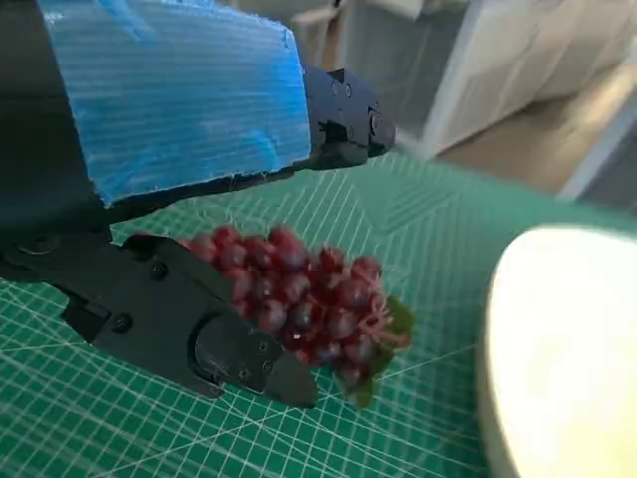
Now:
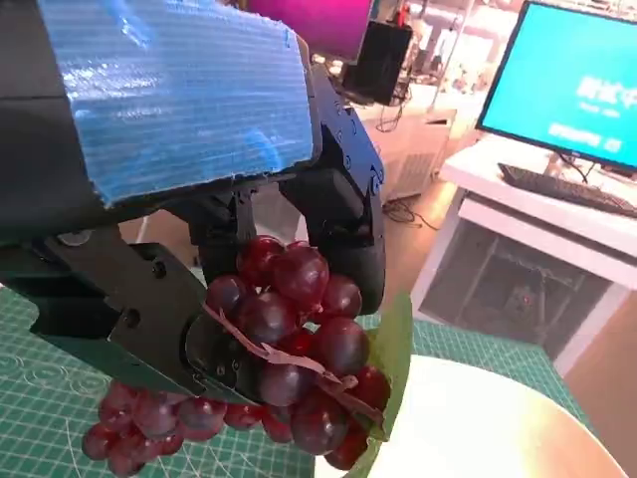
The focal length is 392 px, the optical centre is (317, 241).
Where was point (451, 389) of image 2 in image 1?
out of view
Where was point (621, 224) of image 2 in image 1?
out of view
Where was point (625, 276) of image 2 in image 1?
out of view
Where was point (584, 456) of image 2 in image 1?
out of view
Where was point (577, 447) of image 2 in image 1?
out of view
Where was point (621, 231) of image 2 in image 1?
out of view
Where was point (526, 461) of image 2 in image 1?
out of view
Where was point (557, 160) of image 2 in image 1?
out of view
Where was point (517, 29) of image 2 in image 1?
out of view
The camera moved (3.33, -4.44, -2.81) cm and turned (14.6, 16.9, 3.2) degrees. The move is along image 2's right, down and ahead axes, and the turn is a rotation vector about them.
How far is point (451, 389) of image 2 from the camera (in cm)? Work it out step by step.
Match in image 1: out of view, so can't triangulate
Depth ≈ 34.6 cm
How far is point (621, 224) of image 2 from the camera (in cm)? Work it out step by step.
Match in image 1: out of view, so can't triangulate
Depth ≈ 105.4 cm
